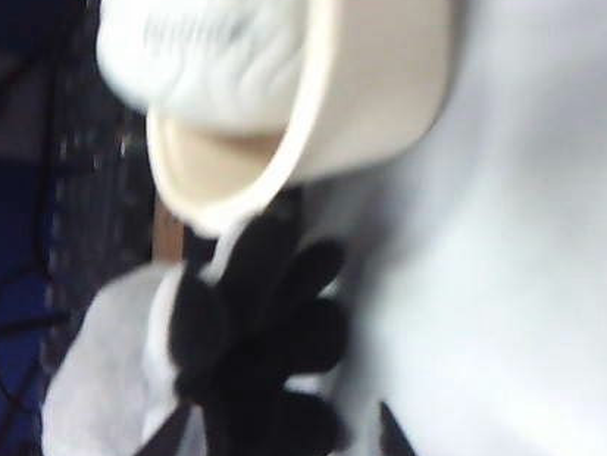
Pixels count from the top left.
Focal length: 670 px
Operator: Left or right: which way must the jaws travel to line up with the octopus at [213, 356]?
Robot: Going by the photo, left.
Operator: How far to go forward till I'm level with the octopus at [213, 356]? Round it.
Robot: 4 cm more.
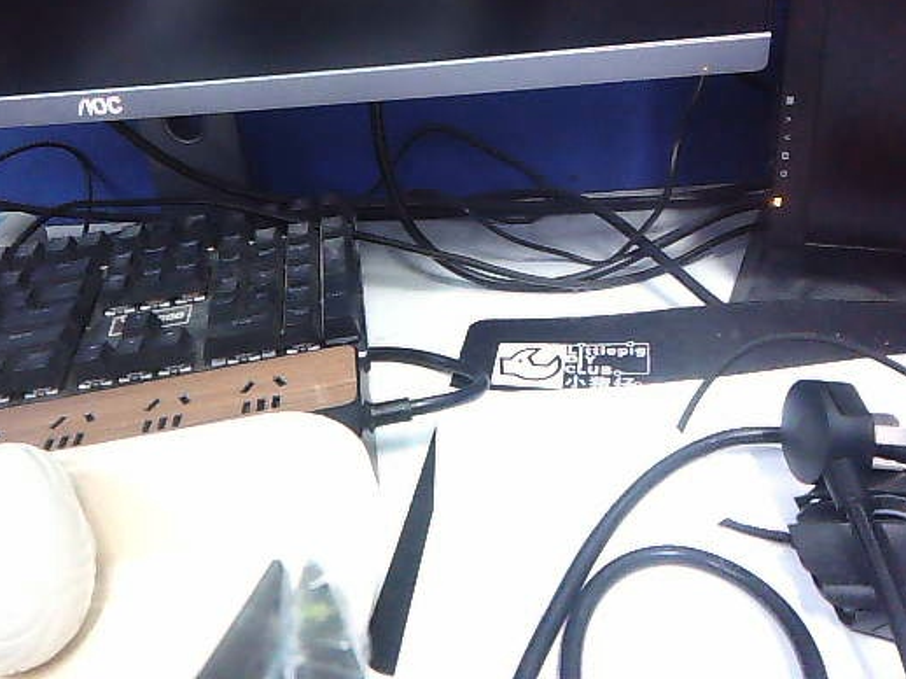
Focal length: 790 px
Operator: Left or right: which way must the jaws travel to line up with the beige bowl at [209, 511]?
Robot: Going by the photo, left.
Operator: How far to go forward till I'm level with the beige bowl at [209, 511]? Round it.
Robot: 14 cm more.
